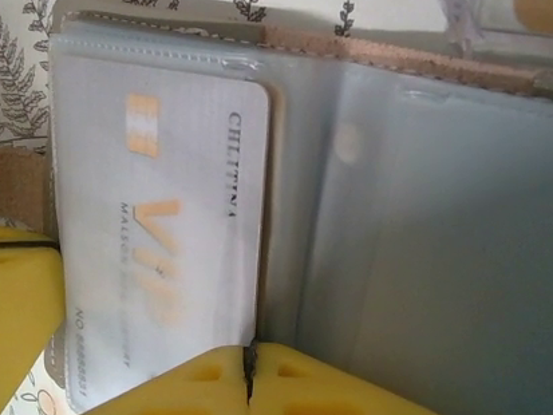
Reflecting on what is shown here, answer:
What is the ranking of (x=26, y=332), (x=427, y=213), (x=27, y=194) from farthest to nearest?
1. (x=27, y=194)
2. (x=26, y=332)
3. (x=427, y=213)

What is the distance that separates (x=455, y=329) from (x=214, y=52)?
0.205 ft

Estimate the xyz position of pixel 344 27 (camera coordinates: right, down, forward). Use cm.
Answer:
(1.1, -2.9, 8.2)

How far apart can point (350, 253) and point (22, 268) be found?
0.233 feet

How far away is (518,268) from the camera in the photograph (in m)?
0.08

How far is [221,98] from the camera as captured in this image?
0.293ft

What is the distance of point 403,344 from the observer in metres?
0.10

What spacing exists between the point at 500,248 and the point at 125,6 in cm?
8.7

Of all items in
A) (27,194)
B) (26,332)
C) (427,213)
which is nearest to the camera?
(427,213)

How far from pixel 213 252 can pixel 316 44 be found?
0.137 feet

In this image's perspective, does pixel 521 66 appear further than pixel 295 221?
No

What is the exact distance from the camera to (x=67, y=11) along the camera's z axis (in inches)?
4.66

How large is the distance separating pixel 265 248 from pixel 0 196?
0.08 meters

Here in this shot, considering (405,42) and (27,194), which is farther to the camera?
(27,194)

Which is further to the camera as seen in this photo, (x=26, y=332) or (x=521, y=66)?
(x=26, y=332)

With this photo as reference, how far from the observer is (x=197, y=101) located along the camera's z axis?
92 mm

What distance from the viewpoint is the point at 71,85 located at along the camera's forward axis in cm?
10.7

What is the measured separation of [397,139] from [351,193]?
1.3 centimetres

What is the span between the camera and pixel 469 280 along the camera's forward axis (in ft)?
0.29

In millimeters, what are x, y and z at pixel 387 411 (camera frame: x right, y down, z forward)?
(14, 26, 70)

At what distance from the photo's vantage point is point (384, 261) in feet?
0.31

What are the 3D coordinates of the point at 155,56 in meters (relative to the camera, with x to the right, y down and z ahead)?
(-0.023, -0.028, 0.095)

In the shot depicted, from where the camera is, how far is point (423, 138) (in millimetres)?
89
